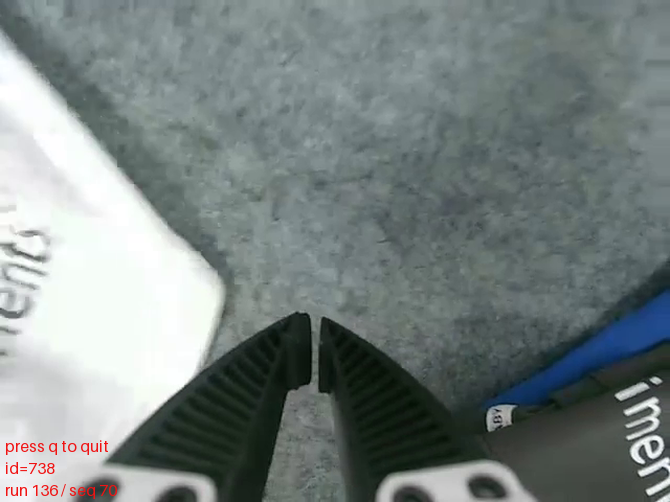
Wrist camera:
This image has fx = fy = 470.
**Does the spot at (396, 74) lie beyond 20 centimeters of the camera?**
No

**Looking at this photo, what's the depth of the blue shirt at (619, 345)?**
18.8 centimeters

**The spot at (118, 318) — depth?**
17.6 centimeters

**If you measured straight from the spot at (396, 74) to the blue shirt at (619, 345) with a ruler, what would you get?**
13.7 centimeters

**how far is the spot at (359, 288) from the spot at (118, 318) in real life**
9.1 centimeters

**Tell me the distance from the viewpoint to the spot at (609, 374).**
18.1 centimeters

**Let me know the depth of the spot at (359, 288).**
18.7 centimeters

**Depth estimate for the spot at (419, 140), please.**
18.0 centimeters

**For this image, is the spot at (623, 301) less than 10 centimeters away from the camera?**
No

